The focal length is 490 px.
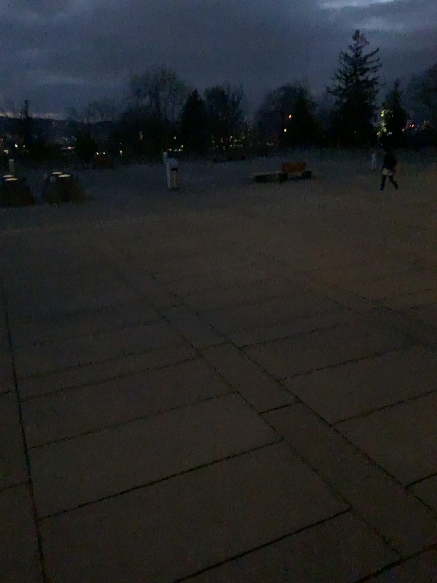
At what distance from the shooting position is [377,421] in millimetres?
3592

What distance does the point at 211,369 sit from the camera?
177 inches

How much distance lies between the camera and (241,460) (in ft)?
10.6

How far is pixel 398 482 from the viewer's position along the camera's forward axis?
2975mm

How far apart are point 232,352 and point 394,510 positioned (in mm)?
2266

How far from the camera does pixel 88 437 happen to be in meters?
3.50

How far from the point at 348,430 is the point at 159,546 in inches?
62.5

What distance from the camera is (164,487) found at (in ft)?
9.86

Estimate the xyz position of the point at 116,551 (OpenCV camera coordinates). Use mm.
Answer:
(-539, 1411, 2574)

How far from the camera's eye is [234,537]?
263 cm

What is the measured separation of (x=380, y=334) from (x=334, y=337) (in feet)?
1.51

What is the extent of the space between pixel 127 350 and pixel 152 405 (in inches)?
43.5

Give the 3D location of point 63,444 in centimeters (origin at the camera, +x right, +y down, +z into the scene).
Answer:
(-109, 112, 343)

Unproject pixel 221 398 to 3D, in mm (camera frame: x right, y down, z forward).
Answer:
(27, 932, 3988)

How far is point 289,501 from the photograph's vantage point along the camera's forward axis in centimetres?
287

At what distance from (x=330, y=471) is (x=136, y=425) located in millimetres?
1436

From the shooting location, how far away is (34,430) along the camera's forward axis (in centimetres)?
360
